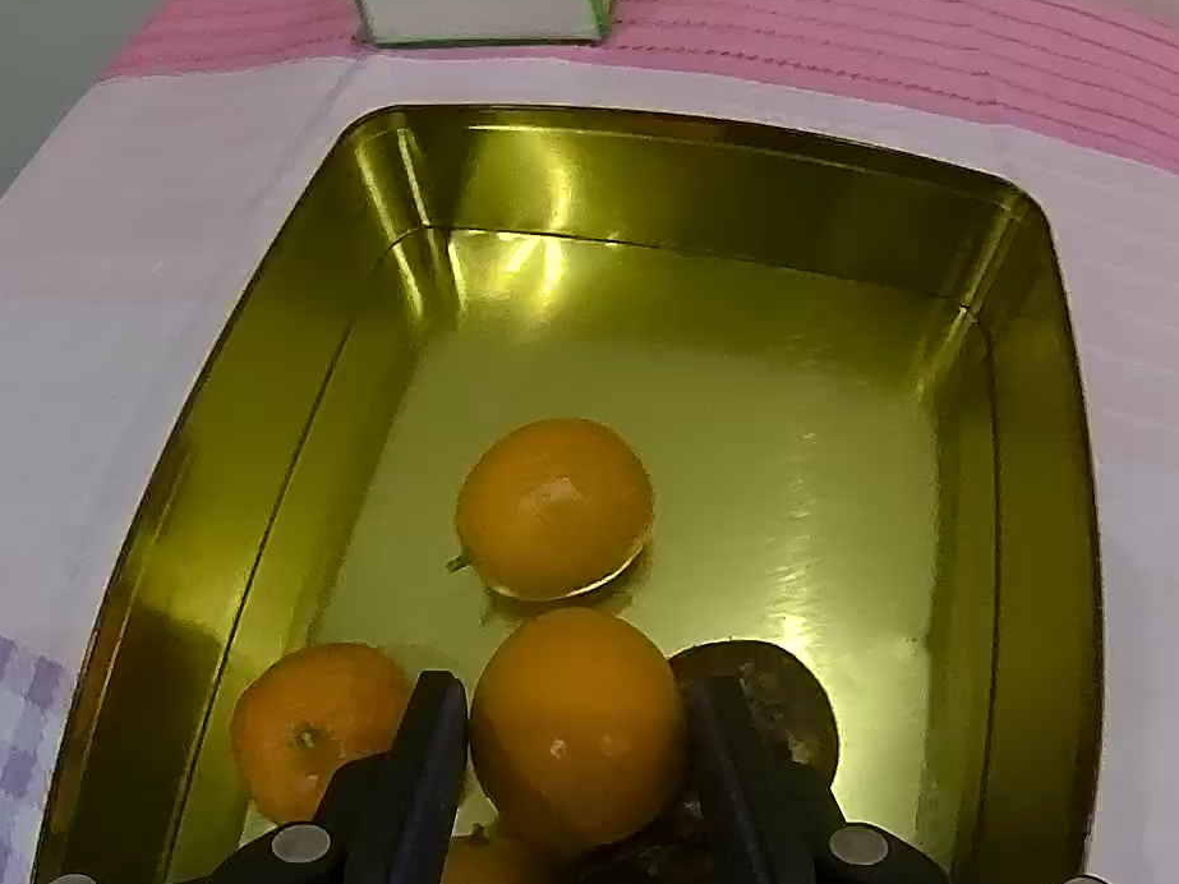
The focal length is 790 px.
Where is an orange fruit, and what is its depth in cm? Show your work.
Pixel: (560, 505)
Edges: (465, 552), (641, 464)
Apparent size = sqrt((641 - 465)**2 + (552 - 464)**2) = 197 px
Actual size ~ 3.9 cm
Depth = focal length * actual size / apparent size = 790 * 3.9 / 197 = 15.6 cm
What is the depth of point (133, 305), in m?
0.224
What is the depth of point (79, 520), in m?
0.190
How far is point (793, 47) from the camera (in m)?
0.256
